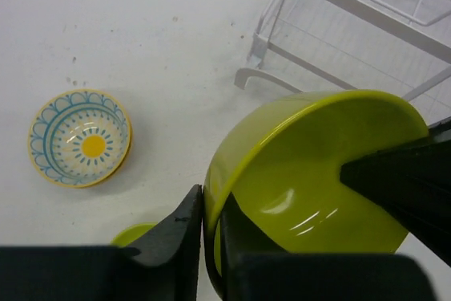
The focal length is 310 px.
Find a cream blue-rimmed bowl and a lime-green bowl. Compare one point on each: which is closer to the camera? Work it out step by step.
Cream blue-rimmed bowl: pixel (80, 132), depth ≈ 41.7 cm
Lime-green bowl: pixel (279, 160), depth ≈ 18.5 cm
Depths: 18.5 < 41.7
Answer: lime-green bowl
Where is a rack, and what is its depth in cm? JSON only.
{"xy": [386, 25], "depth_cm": 23.7}
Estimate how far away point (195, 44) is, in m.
0.48
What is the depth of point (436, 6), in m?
0.53
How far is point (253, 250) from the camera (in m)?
0.08
